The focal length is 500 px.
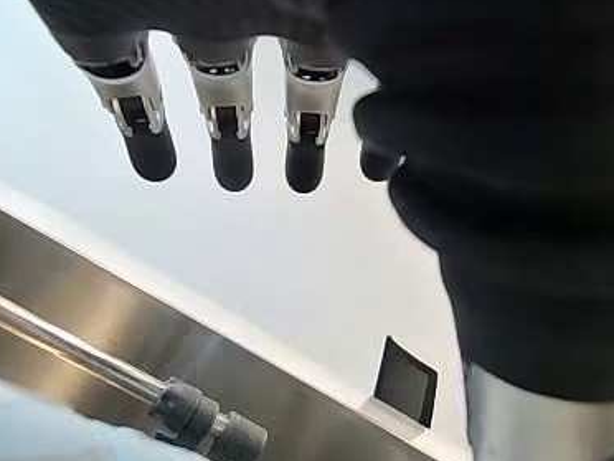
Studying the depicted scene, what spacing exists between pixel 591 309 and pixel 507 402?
0.076ft

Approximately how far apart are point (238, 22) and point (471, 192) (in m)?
0.05

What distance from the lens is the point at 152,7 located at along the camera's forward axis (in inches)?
3.28

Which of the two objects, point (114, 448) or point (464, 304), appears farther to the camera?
point (114, 448)

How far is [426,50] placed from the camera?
0.06 metres

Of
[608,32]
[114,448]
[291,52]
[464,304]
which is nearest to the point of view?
[608,32]

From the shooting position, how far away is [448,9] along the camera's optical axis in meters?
0.06

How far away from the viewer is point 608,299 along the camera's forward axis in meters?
0.06

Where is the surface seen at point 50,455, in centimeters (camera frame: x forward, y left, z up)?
(9.6, 4.7, -4.1)

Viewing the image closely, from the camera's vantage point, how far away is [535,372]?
7.0 cm

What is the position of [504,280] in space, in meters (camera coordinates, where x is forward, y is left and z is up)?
(0.063, -0.025, -0.006)

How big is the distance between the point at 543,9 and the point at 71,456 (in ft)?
0.35

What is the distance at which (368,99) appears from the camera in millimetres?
74

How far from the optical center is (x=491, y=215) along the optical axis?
0.06 meters

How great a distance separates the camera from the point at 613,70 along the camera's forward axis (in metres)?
0.05

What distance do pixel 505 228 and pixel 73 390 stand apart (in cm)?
25.3

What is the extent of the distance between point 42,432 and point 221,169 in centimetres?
11.1

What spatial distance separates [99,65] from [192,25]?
0.04m

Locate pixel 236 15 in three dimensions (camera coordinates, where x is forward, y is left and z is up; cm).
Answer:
(8.5, 1.2, 3.7)

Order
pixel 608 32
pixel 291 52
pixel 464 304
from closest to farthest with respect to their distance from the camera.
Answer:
1. pixel 608 32
2. pixel 464 304
3. pixel 291 52

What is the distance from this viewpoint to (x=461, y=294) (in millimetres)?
73

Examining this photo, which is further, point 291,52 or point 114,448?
point 291,52

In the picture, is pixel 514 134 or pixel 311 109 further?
pixel 311 109
